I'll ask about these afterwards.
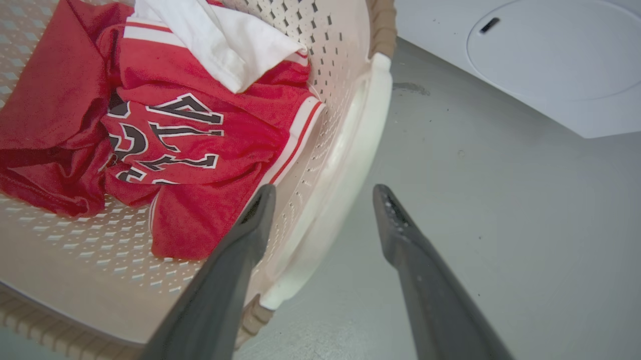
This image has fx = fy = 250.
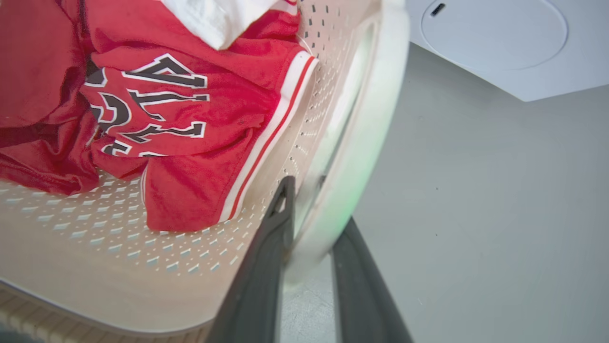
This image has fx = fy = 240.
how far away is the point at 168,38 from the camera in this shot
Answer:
17.4 cm
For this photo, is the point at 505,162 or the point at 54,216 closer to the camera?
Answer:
The point at 54,216
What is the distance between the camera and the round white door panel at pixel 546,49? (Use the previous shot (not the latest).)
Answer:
17.4 cm
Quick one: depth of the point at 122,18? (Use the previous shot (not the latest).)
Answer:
23.9 cm
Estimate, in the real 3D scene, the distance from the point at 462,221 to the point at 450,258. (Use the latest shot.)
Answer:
4.2 cm
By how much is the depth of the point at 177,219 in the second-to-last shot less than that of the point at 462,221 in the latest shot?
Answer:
4.3 cm
